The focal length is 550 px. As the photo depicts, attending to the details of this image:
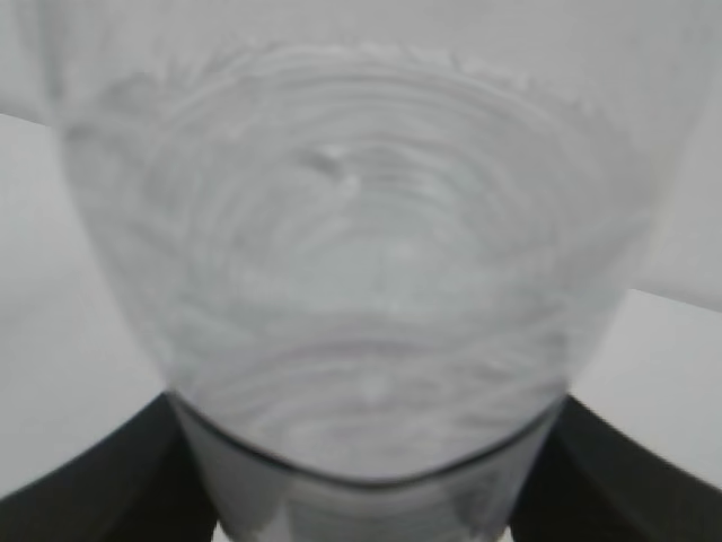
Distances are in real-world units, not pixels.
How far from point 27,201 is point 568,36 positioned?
0.441 meters

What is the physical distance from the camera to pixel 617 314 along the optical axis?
40.7 centimetres

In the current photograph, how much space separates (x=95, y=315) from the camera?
36.6cm

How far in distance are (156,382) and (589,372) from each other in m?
0.267

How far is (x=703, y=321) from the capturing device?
0.409m

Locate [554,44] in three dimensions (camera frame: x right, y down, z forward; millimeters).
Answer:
(119, -128, 347)

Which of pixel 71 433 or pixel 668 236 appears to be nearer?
pixel 71 433

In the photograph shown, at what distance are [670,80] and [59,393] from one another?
0.410 metres

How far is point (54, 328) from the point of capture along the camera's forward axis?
35.4 cm

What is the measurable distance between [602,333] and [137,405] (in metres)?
0.303

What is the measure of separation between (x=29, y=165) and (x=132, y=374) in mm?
308

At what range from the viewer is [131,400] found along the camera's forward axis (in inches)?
12.27

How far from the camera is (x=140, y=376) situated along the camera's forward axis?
1.069ft

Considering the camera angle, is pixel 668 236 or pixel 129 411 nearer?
pixel 129 411

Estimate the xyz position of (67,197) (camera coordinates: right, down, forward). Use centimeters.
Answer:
(-25.7, -4.6, 48.3)

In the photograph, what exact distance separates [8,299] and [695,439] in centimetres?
43.6

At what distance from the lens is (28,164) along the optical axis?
20.79 inches

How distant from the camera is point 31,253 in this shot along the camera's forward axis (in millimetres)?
416

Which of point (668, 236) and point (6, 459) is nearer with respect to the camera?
point (6, 459)

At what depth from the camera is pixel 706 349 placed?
1.255 feet

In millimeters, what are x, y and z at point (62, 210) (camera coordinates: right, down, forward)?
(-252, -33, 467)
